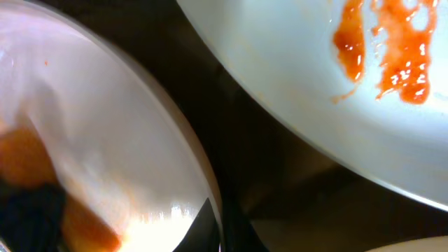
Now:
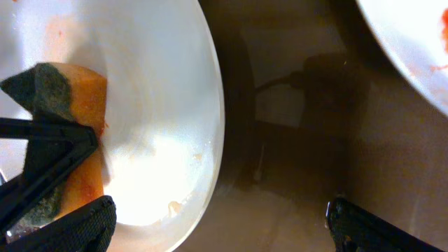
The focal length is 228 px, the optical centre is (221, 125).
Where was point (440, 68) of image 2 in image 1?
[343, 98]
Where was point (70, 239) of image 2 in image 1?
on the gripper
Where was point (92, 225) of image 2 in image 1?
on the gripper
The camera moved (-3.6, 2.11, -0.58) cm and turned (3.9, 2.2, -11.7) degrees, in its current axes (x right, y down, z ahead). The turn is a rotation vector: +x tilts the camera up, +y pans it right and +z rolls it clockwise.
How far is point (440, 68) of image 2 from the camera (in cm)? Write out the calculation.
Match in image 1: (343, 98)
Lens distortion: small
Without the rotation = (343, 98) rotated by (-3.9, -2.2, 11.7) degrees = (333, 138)
Shift in x = 333 - 440 = -107 px
Pixels from centre = 333 - 221 = 112 px
Depth = (focal length · move right - pixels from centre · move ahead) / shift = (228 · (-3.6) - 112 · (-0.58)) / (-107) = (-820.8 - (-64.96)) / (-107) = -755.84 / (-107) = 7.1 cm
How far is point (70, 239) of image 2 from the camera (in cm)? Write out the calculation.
Match in image 1: it moves with the camera, so can't triangulate
Depth ≈ 6.8 cm
